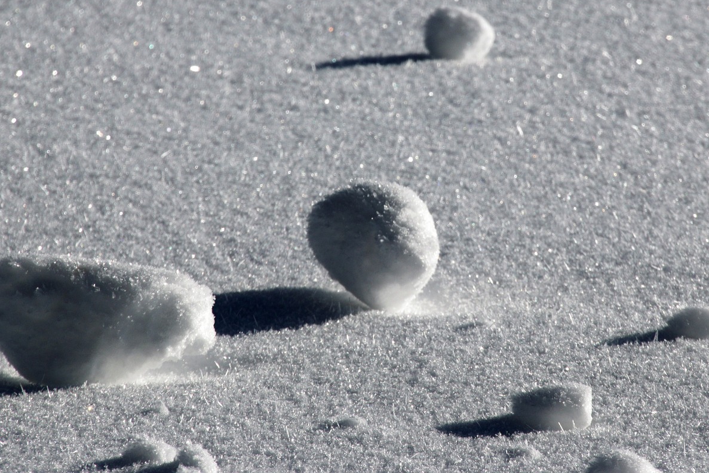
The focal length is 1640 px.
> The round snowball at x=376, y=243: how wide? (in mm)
about 71 mm
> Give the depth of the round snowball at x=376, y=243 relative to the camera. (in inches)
about 38.9 in
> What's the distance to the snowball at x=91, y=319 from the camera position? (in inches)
about 36.2 in
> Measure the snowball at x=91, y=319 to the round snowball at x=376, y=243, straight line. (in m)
about 0.176 m
